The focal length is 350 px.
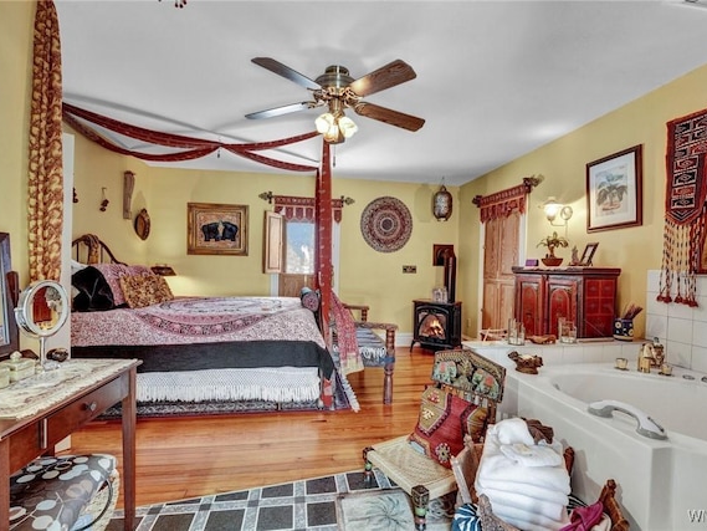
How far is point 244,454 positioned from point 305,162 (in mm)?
3443

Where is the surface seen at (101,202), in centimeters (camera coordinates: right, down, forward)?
(-263, -66, 378)

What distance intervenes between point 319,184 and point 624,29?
7.63 ft

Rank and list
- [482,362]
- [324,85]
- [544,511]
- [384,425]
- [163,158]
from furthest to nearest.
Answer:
1. [163,158]
2. [384,425]
3. [324,85]
4. [482,362]
5. [544,511]

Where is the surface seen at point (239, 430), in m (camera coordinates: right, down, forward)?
(-0.84, 1.22, 2.64)

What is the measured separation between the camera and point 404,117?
7.88ft

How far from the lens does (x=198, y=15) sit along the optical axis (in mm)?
1911

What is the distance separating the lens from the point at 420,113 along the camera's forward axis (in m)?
3.03

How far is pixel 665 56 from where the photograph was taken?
6.87 ft

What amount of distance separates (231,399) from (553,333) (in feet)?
8.77

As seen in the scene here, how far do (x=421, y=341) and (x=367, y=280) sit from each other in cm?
122

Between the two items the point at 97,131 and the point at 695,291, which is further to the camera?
the point at 97,131

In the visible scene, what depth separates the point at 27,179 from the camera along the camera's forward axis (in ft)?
5.69

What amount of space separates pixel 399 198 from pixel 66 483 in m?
4.89

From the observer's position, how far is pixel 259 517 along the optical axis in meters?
1.75

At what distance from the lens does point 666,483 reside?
1.24 m

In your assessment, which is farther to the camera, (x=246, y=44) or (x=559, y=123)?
(x=559, y=123)

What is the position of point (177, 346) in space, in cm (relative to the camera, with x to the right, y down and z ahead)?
(-140, 64, 286)

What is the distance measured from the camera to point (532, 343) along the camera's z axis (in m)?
2.39

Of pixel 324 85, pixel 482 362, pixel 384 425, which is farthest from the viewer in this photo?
pixel 384 425

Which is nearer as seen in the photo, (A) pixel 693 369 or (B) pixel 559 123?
(A) pixel 693 369

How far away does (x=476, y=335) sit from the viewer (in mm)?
5094

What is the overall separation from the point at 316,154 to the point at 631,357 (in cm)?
366
